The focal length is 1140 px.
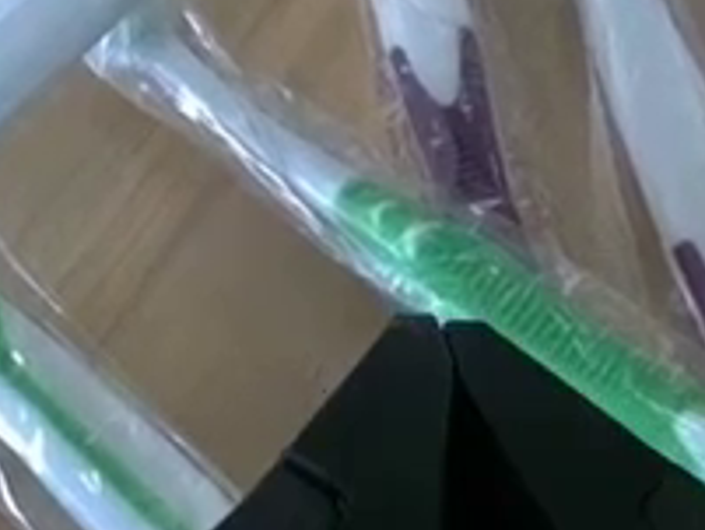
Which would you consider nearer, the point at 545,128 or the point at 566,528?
the point at 566,528

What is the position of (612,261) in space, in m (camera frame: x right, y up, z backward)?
(0.035, 0.001, -0.156)

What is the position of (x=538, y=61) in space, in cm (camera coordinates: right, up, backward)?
(2.8, 3.1, -17.3)

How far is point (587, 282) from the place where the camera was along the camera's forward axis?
153mm

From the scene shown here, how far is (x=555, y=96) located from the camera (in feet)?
0.56

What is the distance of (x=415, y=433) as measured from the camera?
8.1cm

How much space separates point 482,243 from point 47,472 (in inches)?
2.38

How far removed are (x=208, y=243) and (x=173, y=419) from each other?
26 millimetres

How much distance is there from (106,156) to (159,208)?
0.49 inches

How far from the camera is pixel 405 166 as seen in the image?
0.16 meters

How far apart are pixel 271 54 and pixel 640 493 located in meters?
0.12

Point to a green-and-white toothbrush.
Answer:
(520,310)

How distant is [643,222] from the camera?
0.16 meters

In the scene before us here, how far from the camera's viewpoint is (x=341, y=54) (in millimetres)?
173

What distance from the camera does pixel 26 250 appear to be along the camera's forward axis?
0.16m

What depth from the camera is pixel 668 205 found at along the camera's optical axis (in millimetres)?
155

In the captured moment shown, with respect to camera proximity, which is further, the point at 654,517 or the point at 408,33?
the point at 408,33

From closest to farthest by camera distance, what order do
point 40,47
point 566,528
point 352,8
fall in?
1. point 566,528
2. point 40,47
3. point 352,8
